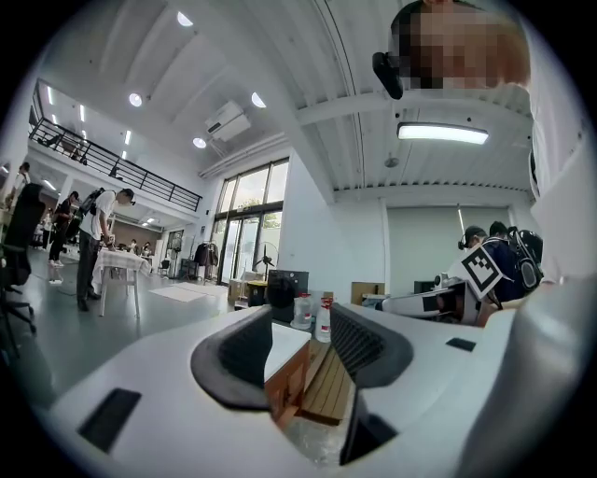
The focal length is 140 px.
Which would the camera see as farther away: point <335, 203> or point <320, 118>? -> point <335, 203>
Note to self: check how much farther point <312, 224> is from the camera than point <307, 280>. I need it in m. Roughly is fine. Just the number. -> 0.6
What distance separates point <373, 124> from the camera, in m? Roughly is fine. Just the number. -> 1.3
